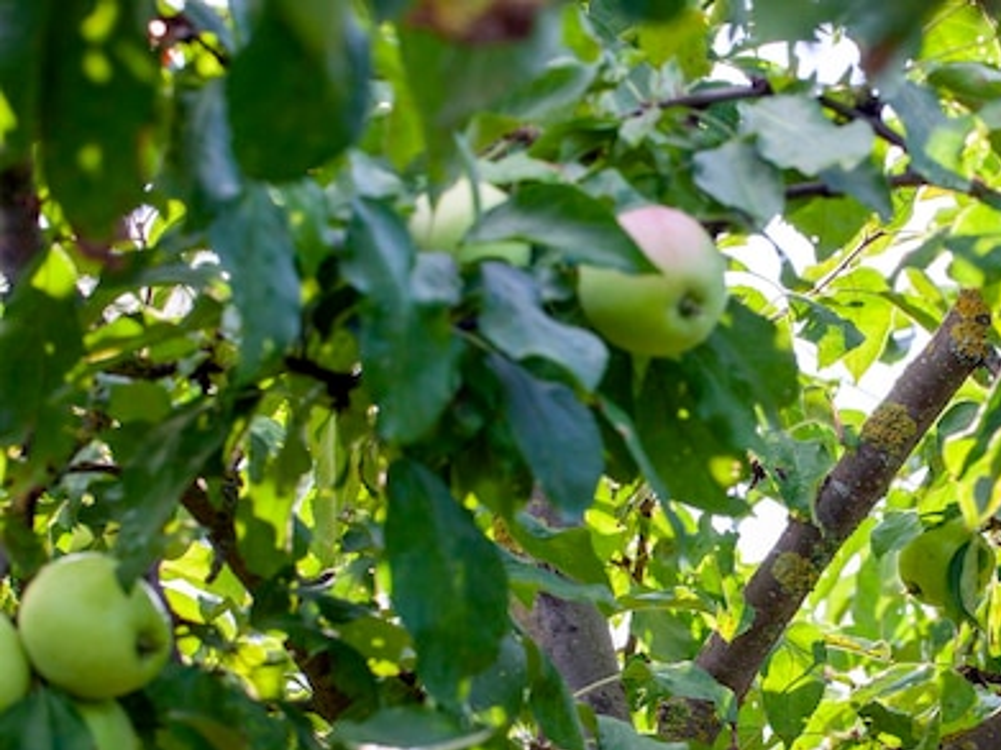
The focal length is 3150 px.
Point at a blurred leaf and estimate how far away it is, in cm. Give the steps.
Location: (400, 328)
Edge pixels: (367, 203), (423, 433)
Apparent span = sqrt((423 - 367)^2 + (433 - 203)^2) = 237 px
True span ≈ 9.6 cm
Depth = focal length * true span / apparent span = 3150 * 9.6 / 237 = 127.6 cm
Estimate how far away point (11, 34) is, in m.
1.045
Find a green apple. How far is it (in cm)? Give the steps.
Location: (659, 293)
Edge pixels: (618, 346), (700, 223)
Apparent span = sqrt((700 - 618)^2 + (346 - 223)^2) = 148 px
True span ≈ 6.5 cm
Depth = focal length * true span / apparent span = 3150 * 6.5 / 148 = 138.3 cm
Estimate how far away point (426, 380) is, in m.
1.284
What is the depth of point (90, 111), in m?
1.113
